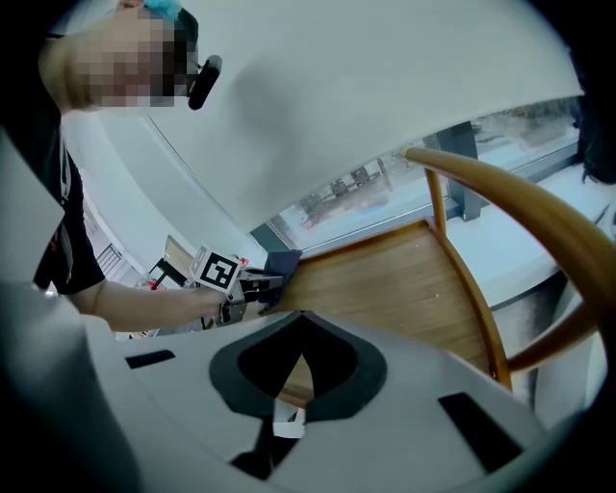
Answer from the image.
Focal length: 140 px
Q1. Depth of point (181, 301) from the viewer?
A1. 197 mm from the camera.

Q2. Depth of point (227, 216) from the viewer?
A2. 651 mm from the camera.

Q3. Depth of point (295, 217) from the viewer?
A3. 1031 mm from the camera.

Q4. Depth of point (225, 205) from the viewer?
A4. 600 mm from the camera.

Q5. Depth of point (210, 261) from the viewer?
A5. 221 mm from the camera.

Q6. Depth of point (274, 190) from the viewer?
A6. 493 mm from the camera.

